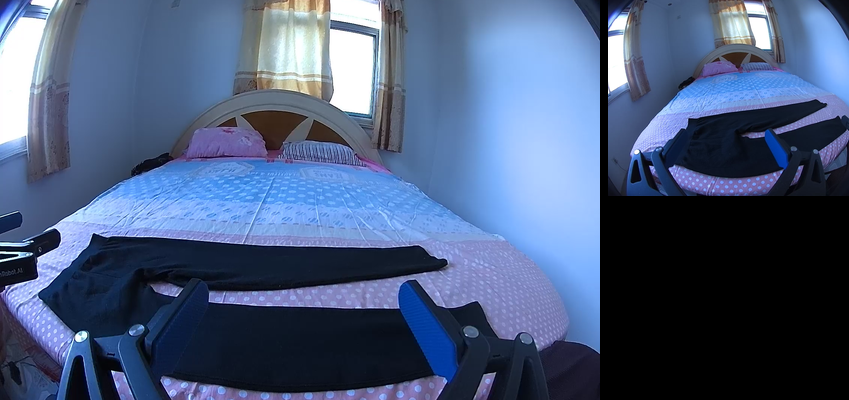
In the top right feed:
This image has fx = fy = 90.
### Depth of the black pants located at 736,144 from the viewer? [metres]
0.28 metres.

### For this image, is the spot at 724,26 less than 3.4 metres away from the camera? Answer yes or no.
Yes.

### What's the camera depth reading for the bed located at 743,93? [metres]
0.66 metres.

